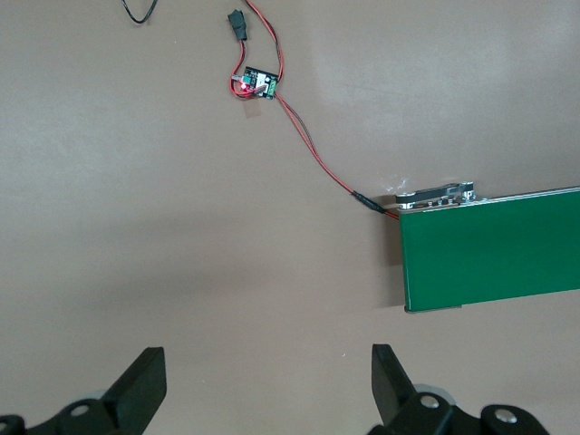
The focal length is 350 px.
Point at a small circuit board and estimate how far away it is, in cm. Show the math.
Position in the image: (255, 77)
Edges: (242, 78), (274, 87)
Size in the image = √((274 − 242)² + (87 − 78)²) = 33 px
Physical size ≈ 4.8 cm
Distance = focal length × physical size ÷ size in the image = 350 × 4.8 ÷ 33 = 50.9 cm
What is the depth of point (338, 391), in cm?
62.1
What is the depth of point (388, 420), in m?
0.117
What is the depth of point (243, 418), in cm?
62.9
